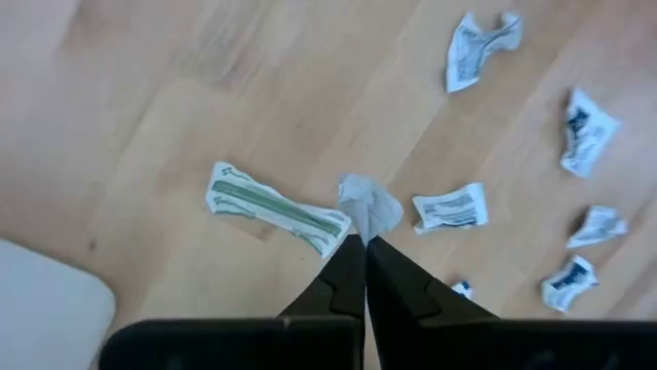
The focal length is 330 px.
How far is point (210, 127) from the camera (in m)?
0.19
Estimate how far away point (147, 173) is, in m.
0.19
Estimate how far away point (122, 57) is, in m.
0.17
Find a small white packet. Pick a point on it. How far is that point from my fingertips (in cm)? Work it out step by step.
Where the fingertips would meet: at (362, 246), depth ≈ 11.0 cm
Small white packet: at (455, 210), depth ≈ 21.3 cm
Ahead = object depth − fingertip depth = 21.3 − 11.0 = 10.3 cm
Right of the fingertips ≈ 7.0 cm
Down from the fingertips ≈ -0.5 cm
Straight-line distance = √(ahead² + right² + down²) = √(10.3² + 7.0² + (-0.5)²) = 12.5 cm
